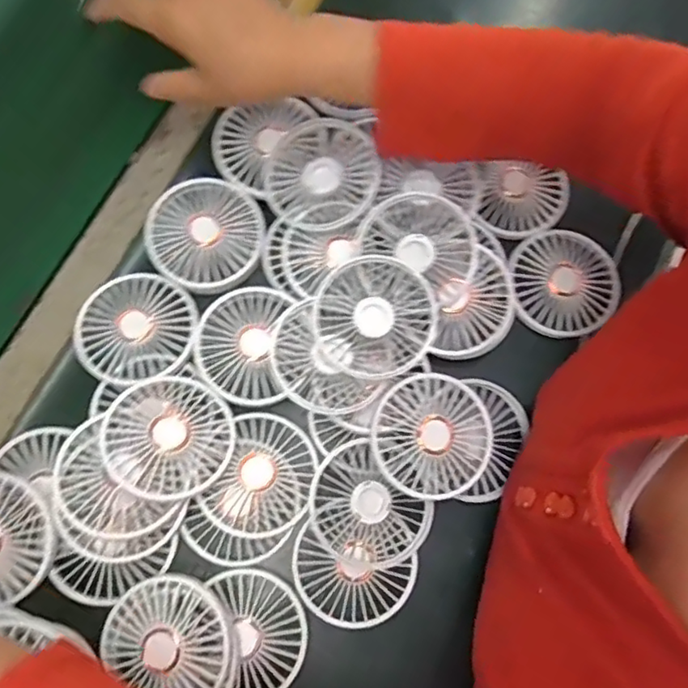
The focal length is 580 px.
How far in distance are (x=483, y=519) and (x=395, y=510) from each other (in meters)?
0.065

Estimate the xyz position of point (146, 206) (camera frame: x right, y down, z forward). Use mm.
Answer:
(-162, -112, 478)

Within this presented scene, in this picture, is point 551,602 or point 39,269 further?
point 39,269

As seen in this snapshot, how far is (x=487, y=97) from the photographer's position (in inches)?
14.79

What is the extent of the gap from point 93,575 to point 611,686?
0.338m

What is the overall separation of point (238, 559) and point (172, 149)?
333 mm

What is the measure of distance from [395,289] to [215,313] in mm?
137

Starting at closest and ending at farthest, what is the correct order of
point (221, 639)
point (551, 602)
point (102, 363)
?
point (551, 602) < point (221, 639) < point (102, 363)

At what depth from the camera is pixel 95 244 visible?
475 millimetres

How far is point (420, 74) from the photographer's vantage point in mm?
382

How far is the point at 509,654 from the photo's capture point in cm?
29.8

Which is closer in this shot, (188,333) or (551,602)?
(551,602)

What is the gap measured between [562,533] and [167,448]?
0.827 feet

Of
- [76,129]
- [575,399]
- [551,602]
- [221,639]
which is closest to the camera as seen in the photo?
[551,602]

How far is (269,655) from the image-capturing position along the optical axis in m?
0.403

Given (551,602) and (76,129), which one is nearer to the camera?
(551,602)

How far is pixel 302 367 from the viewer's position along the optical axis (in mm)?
430

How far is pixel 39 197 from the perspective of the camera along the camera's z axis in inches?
27.81

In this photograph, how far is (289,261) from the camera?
0.453m

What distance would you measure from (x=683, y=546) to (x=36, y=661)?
12.42 inches

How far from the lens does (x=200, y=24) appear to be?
368 millimetres

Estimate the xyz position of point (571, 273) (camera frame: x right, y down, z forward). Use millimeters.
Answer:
(181, -56, 464)

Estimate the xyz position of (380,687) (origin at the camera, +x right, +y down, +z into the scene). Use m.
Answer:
(0.026, 0.248, 0.420)
